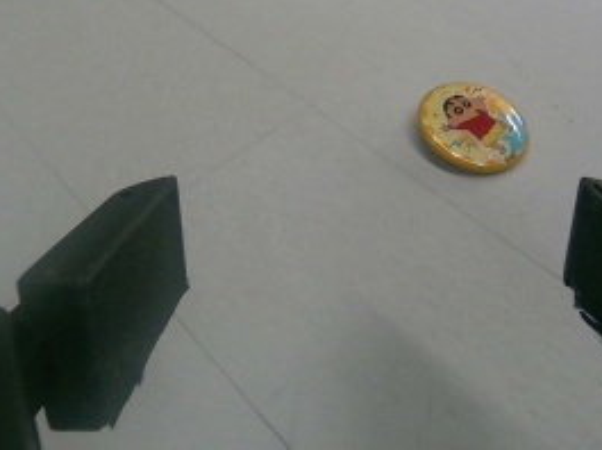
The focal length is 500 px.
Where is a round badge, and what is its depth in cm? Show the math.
Position in the image: (471, 123)
Opposite edges: (433, 89), (510, 166)
Apparent size = √((510 − 433)² + (166 − 89)²) = 109 px
Actual size ≈ 4.4 cm
Distance from the camera = focal length × actual size / apparent size = 500 × 4.4 / 109 = 20.2 cm
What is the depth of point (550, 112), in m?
0.209
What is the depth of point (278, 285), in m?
0.156
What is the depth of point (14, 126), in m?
0.196
